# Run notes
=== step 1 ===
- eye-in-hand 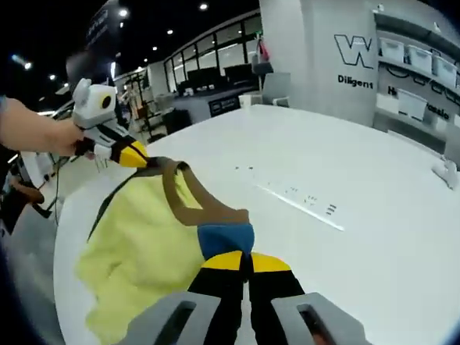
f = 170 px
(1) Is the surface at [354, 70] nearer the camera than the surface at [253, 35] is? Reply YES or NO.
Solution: YES
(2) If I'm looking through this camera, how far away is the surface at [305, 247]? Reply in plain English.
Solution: Somewhere near 0.195 m.
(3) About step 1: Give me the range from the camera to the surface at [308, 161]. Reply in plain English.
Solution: Around 0.371 m.
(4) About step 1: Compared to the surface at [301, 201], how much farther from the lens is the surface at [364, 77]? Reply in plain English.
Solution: 1.058 m.
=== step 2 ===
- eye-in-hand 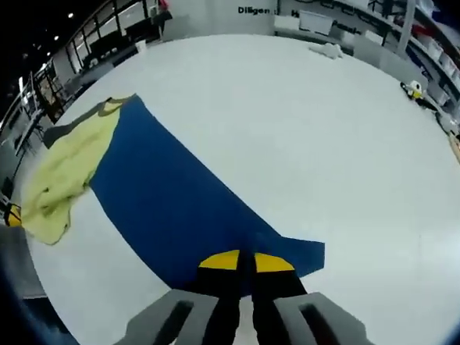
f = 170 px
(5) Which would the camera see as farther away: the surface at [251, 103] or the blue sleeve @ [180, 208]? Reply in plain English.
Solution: the surface at [251, 103]
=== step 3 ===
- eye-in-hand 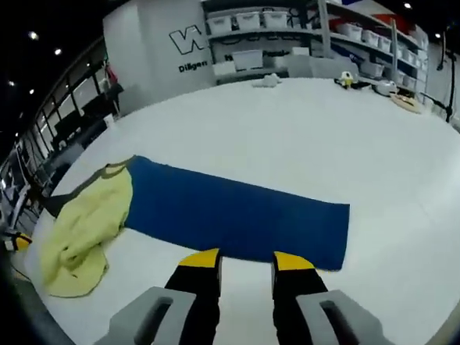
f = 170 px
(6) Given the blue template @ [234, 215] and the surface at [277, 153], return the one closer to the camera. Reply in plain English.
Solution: The blue template @ [234, 215], by the look of it.
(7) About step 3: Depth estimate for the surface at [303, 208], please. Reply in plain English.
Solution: Roughly 0.184 m.
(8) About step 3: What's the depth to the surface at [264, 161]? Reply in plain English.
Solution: About 0.272 m from the camera.
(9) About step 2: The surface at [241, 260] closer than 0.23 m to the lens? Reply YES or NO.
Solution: YES
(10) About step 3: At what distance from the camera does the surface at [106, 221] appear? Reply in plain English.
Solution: I'd estimate 0.210 m.
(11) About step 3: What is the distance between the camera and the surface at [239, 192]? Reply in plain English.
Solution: Roughly 0.227 m.
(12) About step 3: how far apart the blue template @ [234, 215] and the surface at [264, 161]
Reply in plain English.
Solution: 0.115 m
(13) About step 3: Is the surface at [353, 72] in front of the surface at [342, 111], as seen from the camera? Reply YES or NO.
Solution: NO
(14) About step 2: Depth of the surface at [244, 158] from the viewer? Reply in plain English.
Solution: Maybe 0.182 m.
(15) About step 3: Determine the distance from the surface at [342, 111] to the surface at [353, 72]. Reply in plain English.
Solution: Just about 0.964 m.
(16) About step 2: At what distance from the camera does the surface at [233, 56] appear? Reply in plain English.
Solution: Around 0.394 m.
